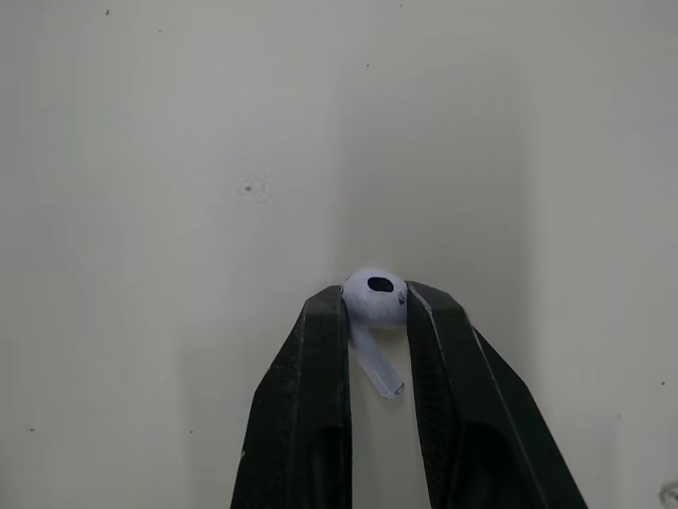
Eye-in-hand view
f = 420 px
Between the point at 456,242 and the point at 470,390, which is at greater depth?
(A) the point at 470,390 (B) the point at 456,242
(B) the point at 456,242

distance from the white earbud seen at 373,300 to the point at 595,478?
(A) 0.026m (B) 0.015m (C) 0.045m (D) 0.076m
(D) 0.076m

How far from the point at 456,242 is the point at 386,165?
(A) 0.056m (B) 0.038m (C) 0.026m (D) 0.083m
(C) 0.026m

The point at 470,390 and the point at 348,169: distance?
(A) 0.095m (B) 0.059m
(B) 0.059m

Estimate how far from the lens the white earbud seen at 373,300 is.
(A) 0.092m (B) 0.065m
(A) 0.092m

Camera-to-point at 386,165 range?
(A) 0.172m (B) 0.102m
(B) 0.102m

